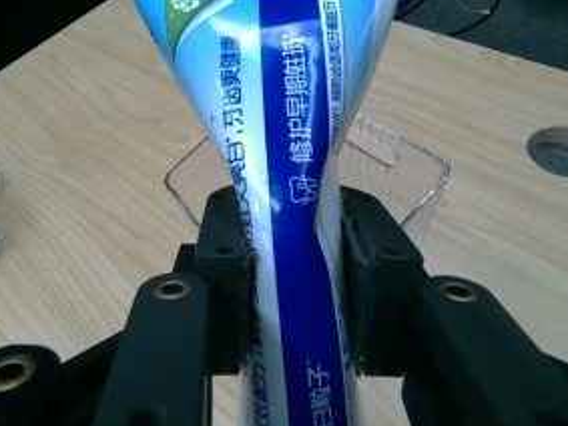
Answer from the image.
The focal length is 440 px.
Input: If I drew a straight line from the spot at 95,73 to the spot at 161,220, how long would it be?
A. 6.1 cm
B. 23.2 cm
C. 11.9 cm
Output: B. 23.2 cm
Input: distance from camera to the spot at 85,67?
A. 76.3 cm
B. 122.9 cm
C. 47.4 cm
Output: C. 47.4 cm
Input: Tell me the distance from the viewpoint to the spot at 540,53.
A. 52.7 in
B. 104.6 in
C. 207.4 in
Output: A. 52.7 in
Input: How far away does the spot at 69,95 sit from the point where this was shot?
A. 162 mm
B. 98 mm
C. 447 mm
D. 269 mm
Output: C. 447 mm
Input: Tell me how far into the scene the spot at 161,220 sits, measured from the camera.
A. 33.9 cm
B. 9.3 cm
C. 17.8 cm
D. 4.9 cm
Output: A. 33.9 cm
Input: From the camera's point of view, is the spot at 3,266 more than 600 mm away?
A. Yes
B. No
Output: B. No
